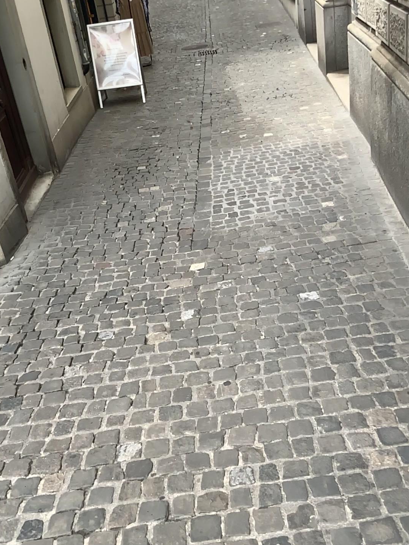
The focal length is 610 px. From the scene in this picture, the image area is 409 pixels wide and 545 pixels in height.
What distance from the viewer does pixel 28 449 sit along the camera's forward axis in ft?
7.85

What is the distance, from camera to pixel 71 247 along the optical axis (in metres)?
4.31

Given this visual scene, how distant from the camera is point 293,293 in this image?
3.26m

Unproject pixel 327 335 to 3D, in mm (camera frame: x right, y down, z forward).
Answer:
(578, 298, 2830)

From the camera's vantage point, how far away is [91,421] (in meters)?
2.51

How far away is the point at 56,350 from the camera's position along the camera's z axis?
3073 mm

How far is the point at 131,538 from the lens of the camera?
1929 mm

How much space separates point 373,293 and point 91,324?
1498 millimetres

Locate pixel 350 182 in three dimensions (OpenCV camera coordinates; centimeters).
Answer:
(115, -71, 472)

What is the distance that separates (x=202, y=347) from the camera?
9.50 feet

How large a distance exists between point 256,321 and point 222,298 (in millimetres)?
340

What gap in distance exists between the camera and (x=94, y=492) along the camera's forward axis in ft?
7.00

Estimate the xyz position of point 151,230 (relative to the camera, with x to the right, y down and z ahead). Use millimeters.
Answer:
(-386, -305, 4411)

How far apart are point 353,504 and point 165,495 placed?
62 centimetres

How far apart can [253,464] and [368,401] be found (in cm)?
54

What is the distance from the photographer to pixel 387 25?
3.59 metres

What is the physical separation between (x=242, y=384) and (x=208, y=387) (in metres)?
0.15
